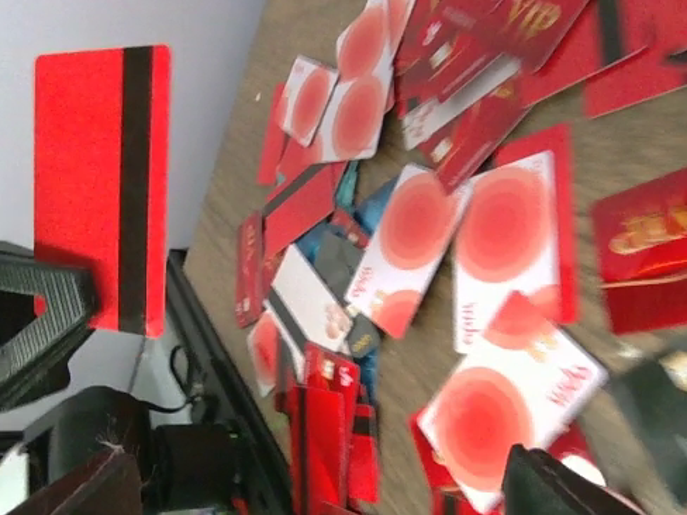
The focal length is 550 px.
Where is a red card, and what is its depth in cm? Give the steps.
Location: (100, 100)
Edges: (98, 327), (103, 51)
Apparent span = √((103 - 98)² + (327 - 51)²) = 276 px
True span ≈ 8.3 cm
Distance from the camera = focal length × true span / apparent span = 550 × 8.3 / 276 = 16.5 cm
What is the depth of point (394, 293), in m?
0.294
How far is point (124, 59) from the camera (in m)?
0.158
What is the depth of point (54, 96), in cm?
16.9
